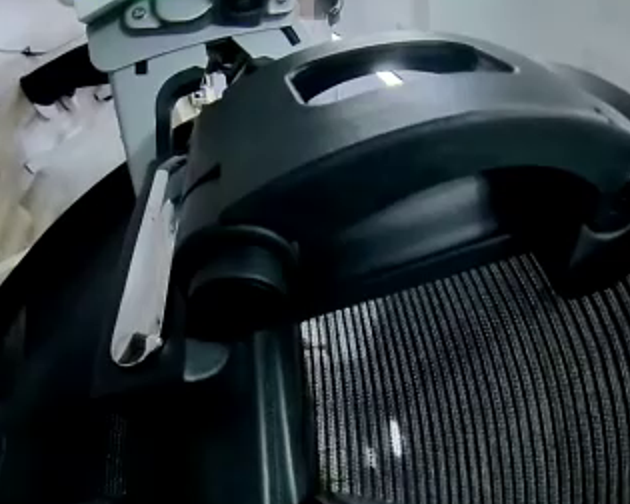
Q: I need the depth offset of the spot at pixel (81, 113) relative to the spot at pixel (17, 169), please. Use millimetres.
A: 682 millimetres, approximately.
Q: From this vantage point, how far off is the spot at pixel (3, 141)? Use millimetres.
A: The spot at pixel (3, 141) sits about 1053 millimetres away.
Q: What's the camera's distance to the spot at pixel (15, 109)? Use millimetres.
A: Close to 1172 millimetres.
Q: Find the depth of the spot at pixel (41, 193). Use millimetres.
A: The camera is 1262 millimetres from the spot at pixel (41, 193).
